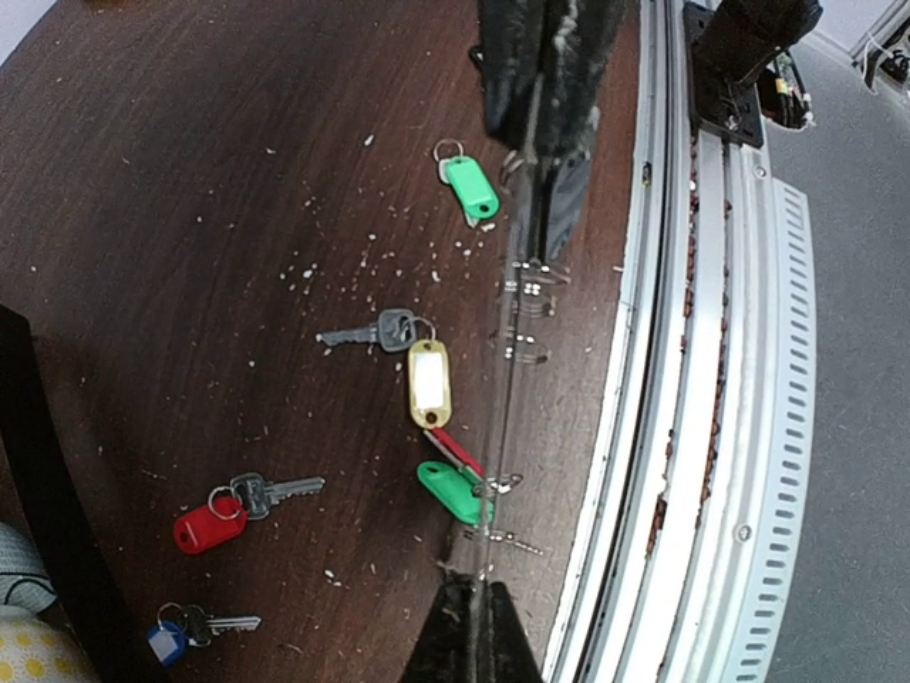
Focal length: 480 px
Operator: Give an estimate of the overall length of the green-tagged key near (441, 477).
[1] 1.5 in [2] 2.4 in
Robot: [1] 1.5 in
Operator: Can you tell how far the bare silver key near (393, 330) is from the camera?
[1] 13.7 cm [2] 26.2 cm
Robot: [2] 26.2 cm
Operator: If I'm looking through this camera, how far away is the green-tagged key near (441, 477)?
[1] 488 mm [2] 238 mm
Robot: [2] 238 mm
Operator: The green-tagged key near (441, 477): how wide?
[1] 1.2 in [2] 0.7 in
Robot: [2] 0.7 in
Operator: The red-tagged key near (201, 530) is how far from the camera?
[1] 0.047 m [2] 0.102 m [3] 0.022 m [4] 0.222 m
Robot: [4] 0.222 m
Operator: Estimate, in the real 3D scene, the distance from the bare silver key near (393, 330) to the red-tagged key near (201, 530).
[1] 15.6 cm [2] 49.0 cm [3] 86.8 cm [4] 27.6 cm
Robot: [1] 15.6 cm
